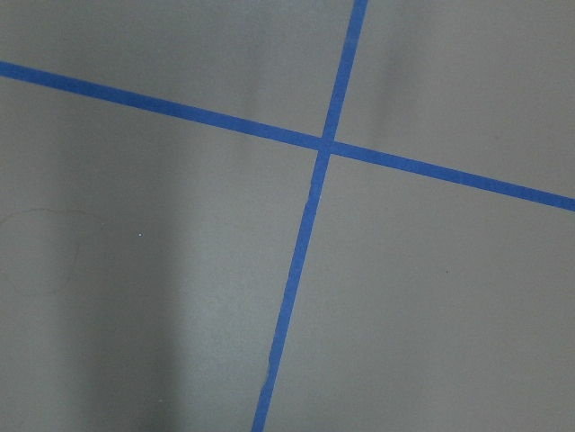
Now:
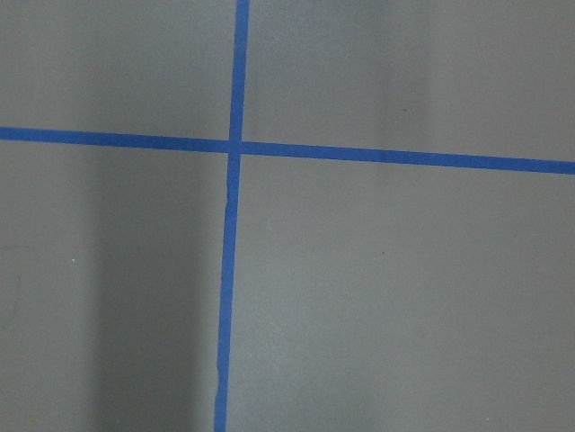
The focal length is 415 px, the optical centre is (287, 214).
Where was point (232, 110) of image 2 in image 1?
[330, 107]
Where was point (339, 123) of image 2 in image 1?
[431, 140]
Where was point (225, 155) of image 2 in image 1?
[316, 152]
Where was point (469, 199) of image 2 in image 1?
[534, 232]
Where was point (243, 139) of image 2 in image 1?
[336, 139]
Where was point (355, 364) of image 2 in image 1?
[399, 372]
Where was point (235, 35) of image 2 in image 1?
[348, 31]
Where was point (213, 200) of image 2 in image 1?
[294, 195]
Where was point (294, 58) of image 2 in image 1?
[401, 65]
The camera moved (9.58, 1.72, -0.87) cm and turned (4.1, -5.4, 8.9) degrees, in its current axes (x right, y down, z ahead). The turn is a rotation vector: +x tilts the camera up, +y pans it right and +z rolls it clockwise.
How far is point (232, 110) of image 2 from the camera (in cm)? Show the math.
Same point in image 1: (330, 107)
Lens distortion: small
Corrected for the turn = (330, 107) rotated by (-4.1, 5.4, -8.9) degrees = (354, 129)
Disparity in x = 354 - 232 = 122 px
Pixels from centre = 354 - 287 = 67 px
Depth = (focal length · move right - pixels from centre · move ahead) / disparity = (415 · 9.58 - 67 · (-0.87)) / 122 = (3975.7 - (-58.29)) / 122 = 4033.99 / 122 = 33.1 cm
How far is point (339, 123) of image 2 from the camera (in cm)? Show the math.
Same point in image 1: (431, 140)
Lens distortion: small
Corrected for the turn = (431, 140) rotated by (-4.1, 5.4, -8.9) degrees = (463, 143)
Disparity in x = 463 - 339 = 124 px
Pixels from centre = 463 - 287 = 176 px
Depth = (focal length · move right - pixels from centre · move ahead) / disparity = (415 · 9.58 - 176 · (-0.87)) / 124 = (3975.7 - (-153.12)) / 124 = 4128.82 / 124 = 33.3 cm
